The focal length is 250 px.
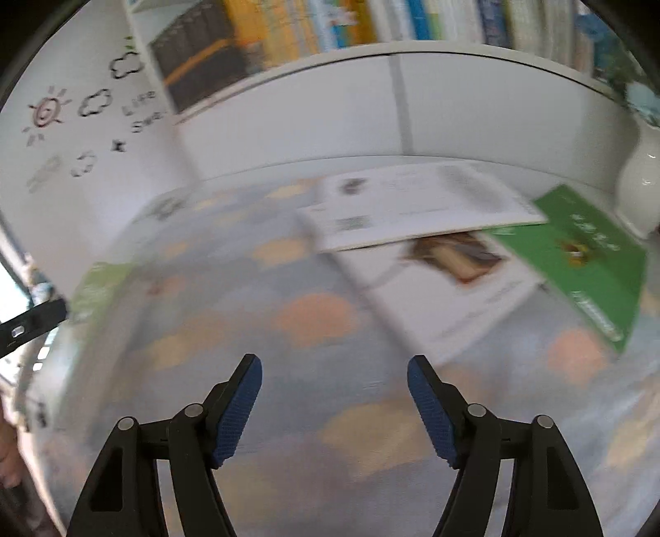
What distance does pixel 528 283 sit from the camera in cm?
13.9

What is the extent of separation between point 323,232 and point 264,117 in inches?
12.14

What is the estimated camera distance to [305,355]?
0.152m

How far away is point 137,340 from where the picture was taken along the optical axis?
0.195m

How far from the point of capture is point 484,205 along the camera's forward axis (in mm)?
198

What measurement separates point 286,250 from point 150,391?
17.2cm

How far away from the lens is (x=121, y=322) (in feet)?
0.727

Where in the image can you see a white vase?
[639, 182]

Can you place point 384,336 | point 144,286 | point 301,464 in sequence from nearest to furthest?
1. point 301,464
2. point 384,336
3. point 144,286

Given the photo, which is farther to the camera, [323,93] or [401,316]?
[323,93]

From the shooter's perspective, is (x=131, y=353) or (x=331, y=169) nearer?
(x=131, y=353)

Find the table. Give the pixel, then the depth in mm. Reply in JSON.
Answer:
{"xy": [289, 475], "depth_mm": 107}

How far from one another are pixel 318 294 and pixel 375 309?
0.043 m

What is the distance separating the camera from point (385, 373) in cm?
13.3

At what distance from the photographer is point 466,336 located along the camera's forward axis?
0.439ft

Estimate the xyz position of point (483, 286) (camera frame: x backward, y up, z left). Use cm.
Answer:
(-14.7, 0.4, -9.9)

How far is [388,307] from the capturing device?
6.29 inches

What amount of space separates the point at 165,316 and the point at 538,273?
32.1 centimetres

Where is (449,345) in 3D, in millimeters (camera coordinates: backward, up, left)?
(-134, -30, -66)
